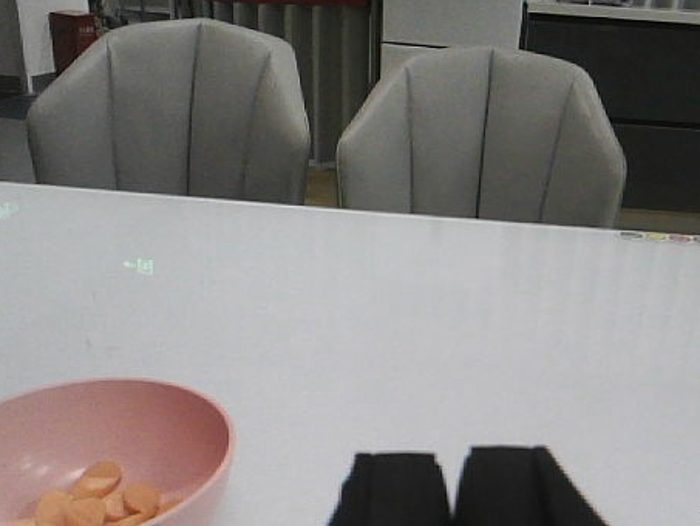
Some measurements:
Question: In the direction the fingers point, how far is the salmon-pink bowl located at x=28, y=444 ahead of the jaws? Report lengths in cm. Leave out the unit.
Answer: 22.5

Question: Where does the salmon-pink bowl located at x=28, y=444 sit, left or right, with respect to the gripper?
Answer: left

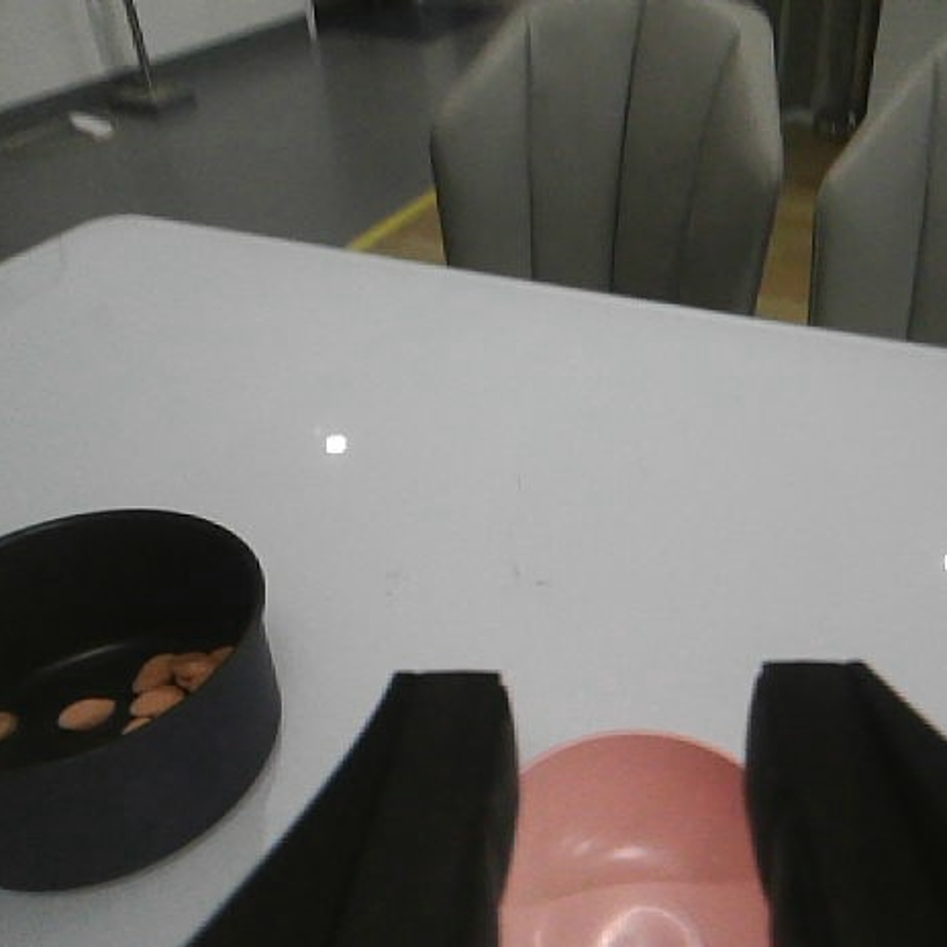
Question: In the direction the fingers point, how far is the salmon-pink bowl located at x=635, y=878 ahead of the jaws? Report lengths in cm. Leave out the unit.
Answer: 24.3

